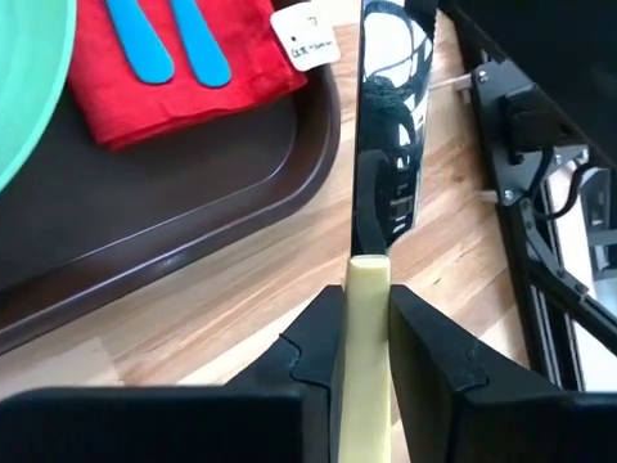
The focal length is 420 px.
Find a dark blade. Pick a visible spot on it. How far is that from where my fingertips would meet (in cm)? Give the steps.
Where the fingertips would meet: pixel (371, 308), depth ≈ 11.0 cm
Dark blade: pixel (397, 25), depth ≈ 10.0 cm
Ahead = object depth − fingertip depth = 10.0 − 11.0 = -1.0 cm
Right of the fingertips ≈ 0.5 cm
Down from the fingertips ≈ -7.0 cm
Distance = √(ahead² + right² + down²) = √((-1.0)² + 0.5² + (-7.0)²) = 7.1 cm
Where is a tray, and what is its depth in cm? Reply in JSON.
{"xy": [103, 217], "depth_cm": 20.1}
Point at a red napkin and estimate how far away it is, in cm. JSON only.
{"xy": [134, 111], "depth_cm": 19.6}
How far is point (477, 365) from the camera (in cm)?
6.4
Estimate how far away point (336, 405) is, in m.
0.07
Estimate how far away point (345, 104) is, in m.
0.30
